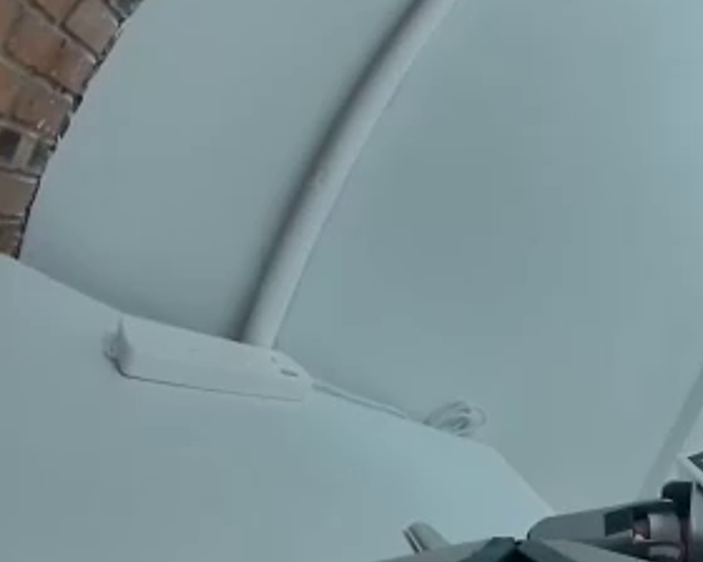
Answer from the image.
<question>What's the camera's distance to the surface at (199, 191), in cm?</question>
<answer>About 54.2cm.</answer>
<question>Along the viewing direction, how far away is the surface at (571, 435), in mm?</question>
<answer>About 583mm.</answer>
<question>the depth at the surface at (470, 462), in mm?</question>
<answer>Roughly 470mm.</answer>
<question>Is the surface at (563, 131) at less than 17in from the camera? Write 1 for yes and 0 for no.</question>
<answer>0</answer>
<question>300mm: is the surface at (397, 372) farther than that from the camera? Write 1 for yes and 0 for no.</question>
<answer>1</answer>
